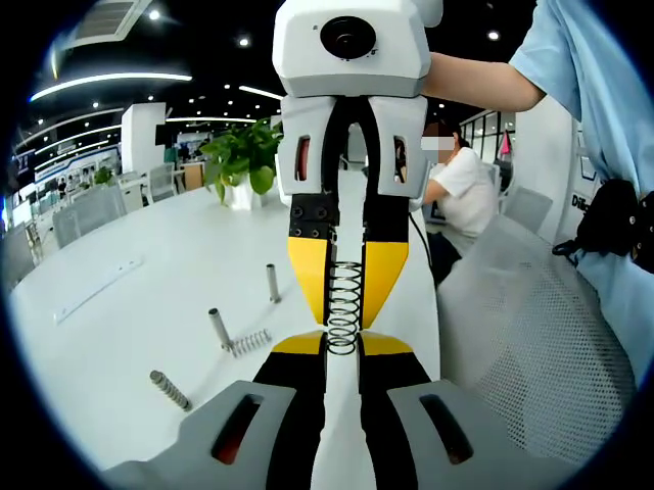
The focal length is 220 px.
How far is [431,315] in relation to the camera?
26.7 centimetres

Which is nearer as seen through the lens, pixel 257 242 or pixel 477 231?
pixel 257 242

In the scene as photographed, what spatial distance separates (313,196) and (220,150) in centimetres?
66.8

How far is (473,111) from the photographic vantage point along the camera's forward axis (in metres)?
3.88

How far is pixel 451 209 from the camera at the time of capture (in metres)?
0.87

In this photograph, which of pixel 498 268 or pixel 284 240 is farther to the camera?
pixel 284 240

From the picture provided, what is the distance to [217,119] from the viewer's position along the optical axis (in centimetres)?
474.1

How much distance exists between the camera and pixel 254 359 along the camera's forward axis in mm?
195

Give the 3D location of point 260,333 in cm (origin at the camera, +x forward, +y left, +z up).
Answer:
(23.1, 9.1, -11.4)

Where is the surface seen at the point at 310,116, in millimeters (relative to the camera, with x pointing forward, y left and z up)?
(104, 14, 66)

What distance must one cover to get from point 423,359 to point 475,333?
0.07 m

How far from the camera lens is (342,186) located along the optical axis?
1090 millimetres

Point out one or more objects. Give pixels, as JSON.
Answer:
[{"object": "spring", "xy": [344, 306]}]

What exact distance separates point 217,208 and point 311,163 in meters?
0.72

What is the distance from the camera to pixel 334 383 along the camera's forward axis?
0.584 feet

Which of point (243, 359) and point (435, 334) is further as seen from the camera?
point (435, 334)

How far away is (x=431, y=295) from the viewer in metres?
0.31

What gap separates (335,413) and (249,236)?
42.9cm
